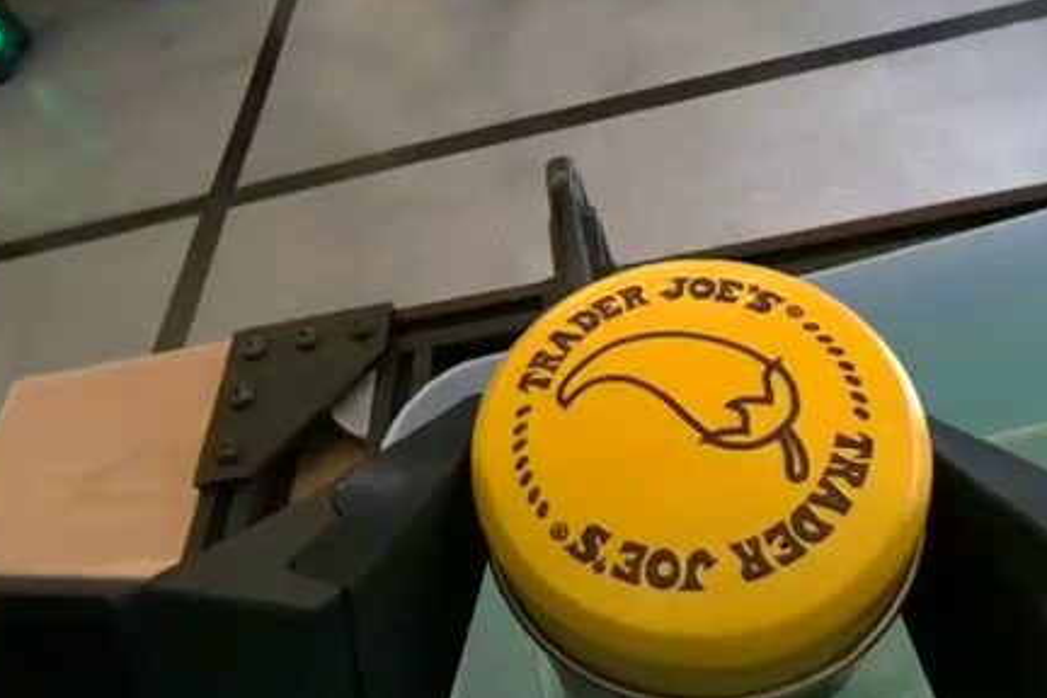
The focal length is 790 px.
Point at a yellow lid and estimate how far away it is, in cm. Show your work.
Pixel: (701, 439)
Endpoints: (473, 479), (929, 479)
Apparent span = 929 - 473 = 456 px
Real span ≈ 4.4 cm
Depth = focal length * real span / apparent span = 790 * 4.4 / 456 = 7.6 cm
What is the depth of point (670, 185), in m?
1.47
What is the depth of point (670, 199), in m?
1.45
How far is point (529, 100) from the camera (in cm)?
172.4
